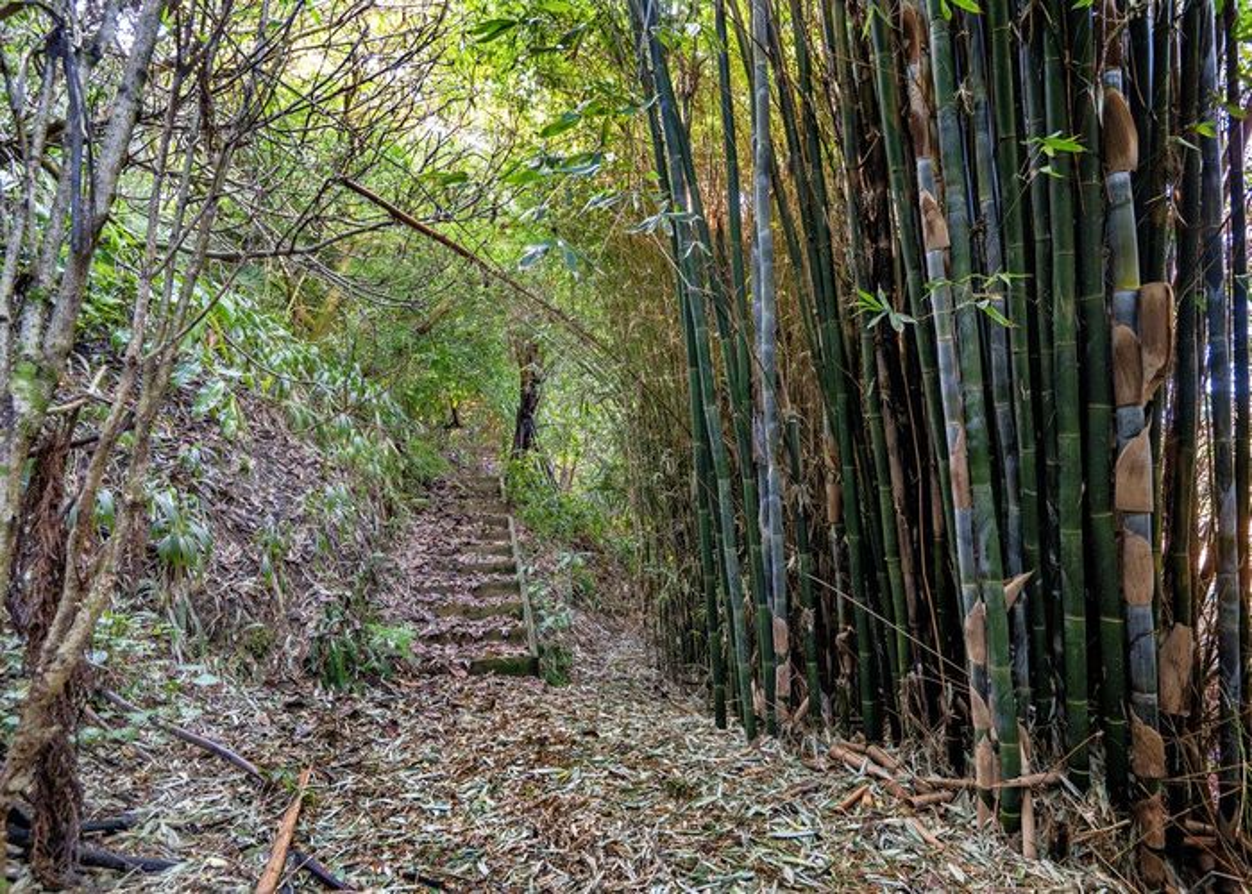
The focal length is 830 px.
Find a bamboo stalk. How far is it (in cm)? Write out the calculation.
Location: (1070, 421)
Edge pixels: (1054, 24), (1081, 785)
Size in pixels = sqrt((1081 - 1054)^2 + (785 - 24)^2) = 761 px
Physical size: about 277.1 cm
Distance from the camera = focal length * physical size / size in pixels = 830 * 277.1 / 761 = 302.2 cm
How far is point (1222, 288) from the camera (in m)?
3.081
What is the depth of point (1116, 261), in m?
2.954
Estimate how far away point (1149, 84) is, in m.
3.023
